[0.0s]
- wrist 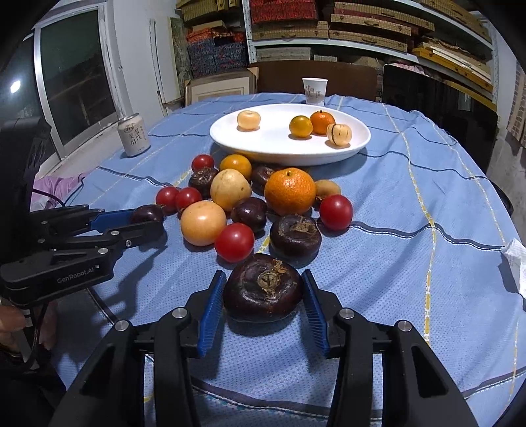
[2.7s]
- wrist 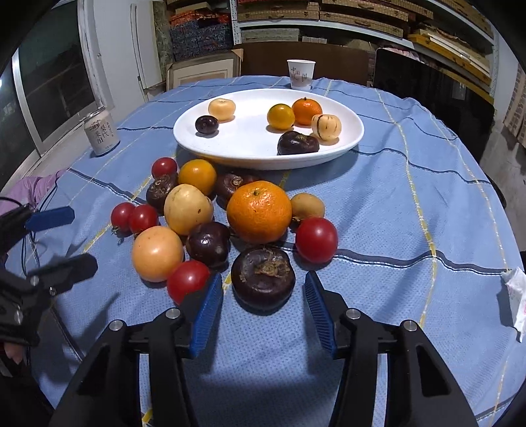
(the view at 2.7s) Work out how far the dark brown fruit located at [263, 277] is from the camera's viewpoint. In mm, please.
About 116 mm.

